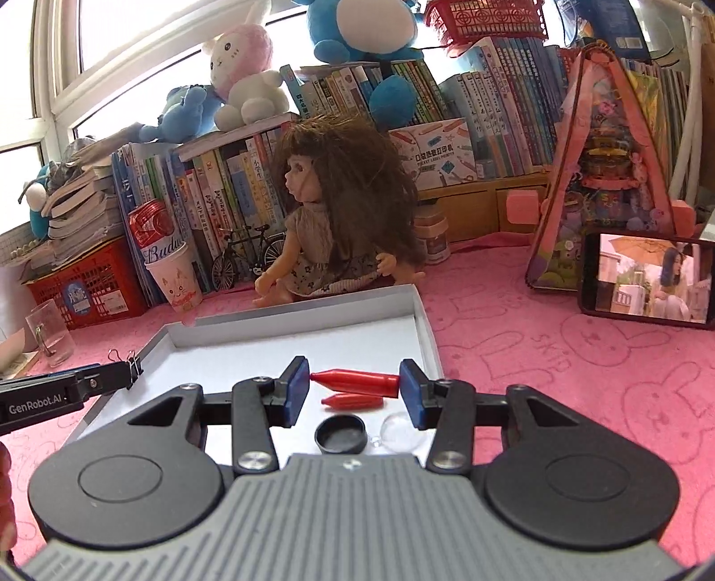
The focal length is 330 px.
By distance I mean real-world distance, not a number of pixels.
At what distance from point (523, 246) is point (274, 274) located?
13.43 inches

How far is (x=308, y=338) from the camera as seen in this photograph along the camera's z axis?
33.2 centimetres

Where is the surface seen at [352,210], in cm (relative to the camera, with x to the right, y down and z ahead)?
(-0.2, -8.3, 36.8)

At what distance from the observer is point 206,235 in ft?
1.72

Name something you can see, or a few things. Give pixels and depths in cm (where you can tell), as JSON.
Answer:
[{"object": "clear dome", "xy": [400, 431]}, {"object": "tray", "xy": [424, 321], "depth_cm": 26.6}, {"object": "black round cap", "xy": [340, 435], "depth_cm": 20.0}]

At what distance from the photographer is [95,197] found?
441 mm

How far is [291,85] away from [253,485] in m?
0.54

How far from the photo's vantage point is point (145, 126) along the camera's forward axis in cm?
47.0

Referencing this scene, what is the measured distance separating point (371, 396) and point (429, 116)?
1.386ft

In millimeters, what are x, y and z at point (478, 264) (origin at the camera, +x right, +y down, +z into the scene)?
(160, -26, 407)

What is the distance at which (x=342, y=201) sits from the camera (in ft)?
1.19

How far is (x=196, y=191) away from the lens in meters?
0.50

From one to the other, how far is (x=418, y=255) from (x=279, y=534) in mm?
385

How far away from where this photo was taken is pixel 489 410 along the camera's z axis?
0.09 m

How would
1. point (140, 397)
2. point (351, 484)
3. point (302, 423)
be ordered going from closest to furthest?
1. point (351, 484)
2. point (302, 423)
3. point (140, 397)

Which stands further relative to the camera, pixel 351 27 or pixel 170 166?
pixel 170 166

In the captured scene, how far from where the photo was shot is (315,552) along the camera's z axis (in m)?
0.04

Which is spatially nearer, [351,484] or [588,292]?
[351,484]
